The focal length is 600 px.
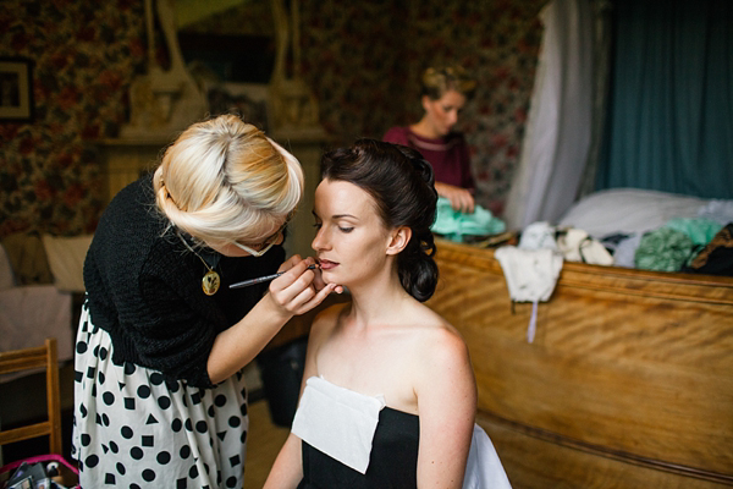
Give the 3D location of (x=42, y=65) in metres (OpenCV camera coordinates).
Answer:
(-1.80, -1.00, 3.33)

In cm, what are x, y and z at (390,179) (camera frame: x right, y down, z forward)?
(5, -15, 135)

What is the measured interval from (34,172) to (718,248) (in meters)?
3.47

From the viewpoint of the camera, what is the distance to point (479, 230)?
2.86 metres

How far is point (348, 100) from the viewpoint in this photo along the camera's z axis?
16.6 ft

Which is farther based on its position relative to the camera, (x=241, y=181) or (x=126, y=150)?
(x=126, y=150)

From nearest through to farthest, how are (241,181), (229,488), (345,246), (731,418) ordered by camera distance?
(241,181)
(345,246)
(229,488)
(731,418)

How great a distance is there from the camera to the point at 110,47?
3594 mm

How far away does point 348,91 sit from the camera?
5059 mm

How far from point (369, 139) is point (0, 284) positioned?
7.85 feet

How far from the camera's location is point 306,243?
15.3 ft

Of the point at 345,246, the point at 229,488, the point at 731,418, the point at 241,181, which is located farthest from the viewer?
the point at 731,418

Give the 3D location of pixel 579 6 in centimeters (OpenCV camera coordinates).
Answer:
(136, -151, 381)

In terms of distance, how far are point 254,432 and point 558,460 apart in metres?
1.43

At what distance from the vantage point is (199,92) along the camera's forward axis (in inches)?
156

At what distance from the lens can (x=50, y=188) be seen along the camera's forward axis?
3.48 metres

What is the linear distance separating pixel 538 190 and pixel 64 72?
2.93 metres

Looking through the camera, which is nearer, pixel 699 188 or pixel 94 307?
pixel 94 307

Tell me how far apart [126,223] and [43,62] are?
8.53 ft

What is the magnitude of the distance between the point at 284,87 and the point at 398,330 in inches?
132

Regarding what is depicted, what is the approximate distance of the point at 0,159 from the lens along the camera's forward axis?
3.27m

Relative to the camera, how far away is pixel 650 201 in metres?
3.68
